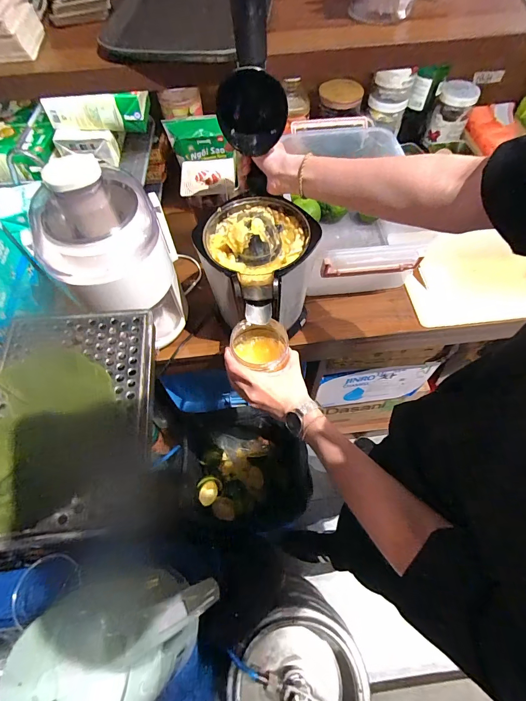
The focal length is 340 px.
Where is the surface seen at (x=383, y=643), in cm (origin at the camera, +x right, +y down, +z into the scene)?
(35.6, 86.6, 100.0)

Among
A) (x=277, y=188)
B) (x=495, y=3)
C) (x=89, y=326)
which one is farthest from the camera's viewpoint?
(x=495, y=3)

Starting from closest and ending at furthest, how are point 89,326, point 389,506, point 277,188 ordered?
1. point 389,506
2. point 89,326
3. point 277,188

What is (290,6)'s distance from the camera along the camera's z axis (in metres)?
0.576

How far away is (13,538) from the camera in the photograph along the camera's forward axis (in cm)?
27.7

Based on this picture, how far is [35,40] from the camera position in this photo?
1.719 feet

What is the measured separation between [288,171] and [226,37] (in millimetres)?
347

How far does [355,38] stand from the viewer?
0.510 meters

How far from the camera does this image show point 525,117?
0.828 meters

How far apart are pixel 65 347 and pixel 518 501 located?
0.460 m

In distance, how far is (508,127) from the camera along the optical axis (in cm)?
81.3

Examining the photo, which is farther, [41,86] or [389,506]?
[41,86]

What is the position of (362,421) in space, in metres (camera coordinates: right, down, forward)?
(0.361, 0.258, 1.233)

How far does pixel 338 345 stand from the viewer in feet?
2.162

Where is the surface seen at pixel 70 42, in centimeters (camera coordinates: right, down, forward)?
(-31.5, -50.4, 55.5)

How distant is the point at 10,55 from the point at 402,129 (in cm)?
78.0

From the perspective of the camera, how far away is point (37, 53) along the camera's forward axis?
1.704ft

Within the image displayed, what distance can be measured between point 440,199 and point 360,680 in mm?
747

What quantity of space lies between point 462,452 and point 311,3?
2.431ft

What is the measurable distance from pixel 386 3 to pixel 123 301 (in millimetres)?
623

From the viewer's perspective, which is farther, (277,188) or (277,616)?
(277,616)

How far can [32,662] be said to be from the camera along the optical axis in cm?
34.8

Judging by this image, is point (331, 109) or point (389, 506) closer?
point (389, 506)
